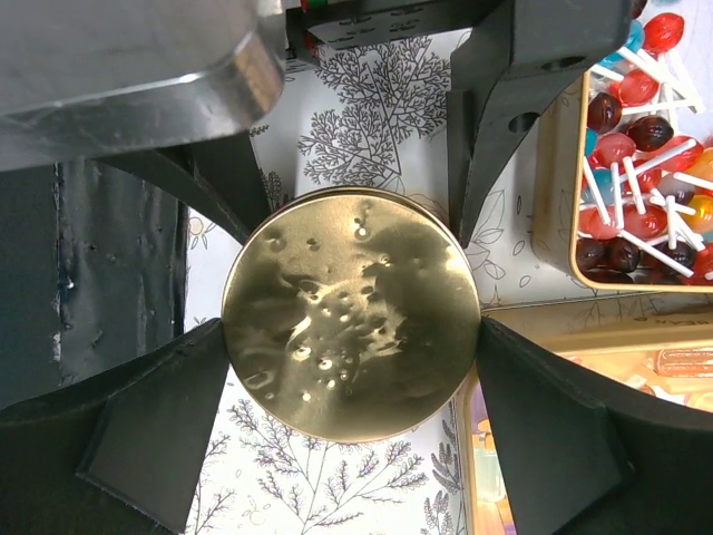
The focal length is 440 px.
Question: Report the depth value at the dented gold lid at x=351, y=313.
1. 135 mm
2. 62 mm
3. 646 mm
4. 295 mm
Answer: 1

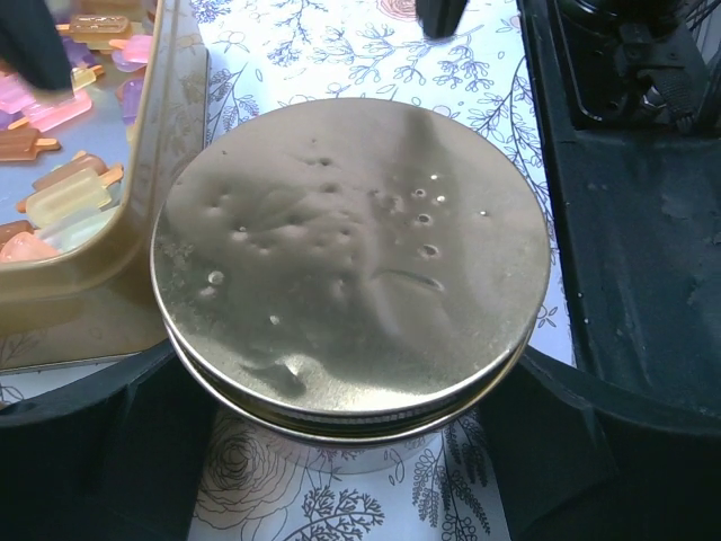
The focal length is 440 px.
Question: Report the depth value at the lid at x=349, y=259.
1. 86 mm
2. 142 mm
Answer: 1

